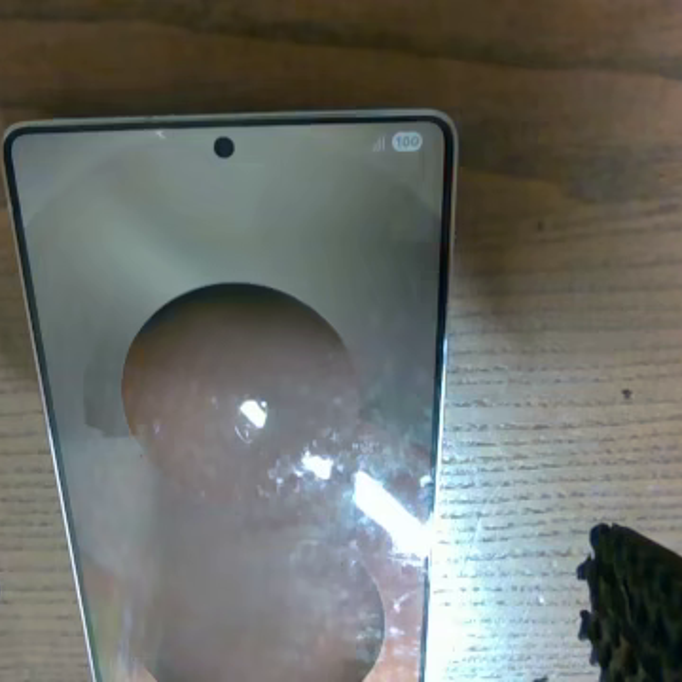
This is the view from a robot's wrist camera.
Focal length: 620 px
Operator: Is the closest approach of the TCP's axis to the phone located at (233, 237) within 2 cm? Reply YES or NO.
Robot: NO
Operator: Tell me the distance between the camera and the phone.
Robot: I'd estimate 10.7 cm.
